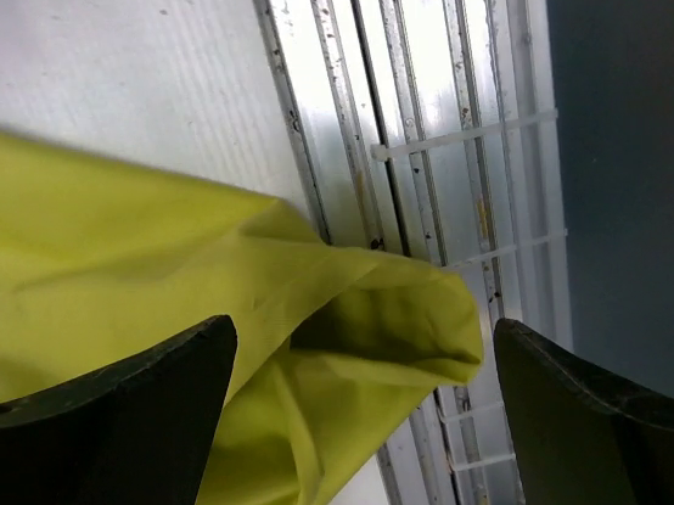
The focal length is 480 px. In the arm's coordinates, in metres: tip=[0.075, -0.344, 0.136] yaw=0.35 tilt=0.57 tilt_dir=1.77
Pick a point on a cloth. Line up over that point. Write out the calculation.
Cloth: pixel (123, 253)
Going straight down, the gripper lands at: (356, 277)
Error right in the picture ≈ -0.118 m
Error up in the picture ≈ -0.004 m
Picture right, in the arm's axes = (cos(yaw), sin(yaw)) = (cos(0.35), sin(0.35)) = (0.939, 0.343)
Picture up, in the arm's axes = (-sin(yaw), cos(yaw)) = (-0.343, 0.939)
Move = error right × picture right + error up × picture up = -0.118 × (0.939, 0.343) + (-0.004) × (-0.343, 0.939) = (-0.109, -0.044) m
Target = tip + move = (0.075, -0.344) + (-0.109, -0.044) = (-0.034, -0.388) m
Distance to move = √((-0.109)² + (-0.044)²) = 0.118 m
Already lined up (within 0.02 m)? 0.118 ≥ 0.02, so no
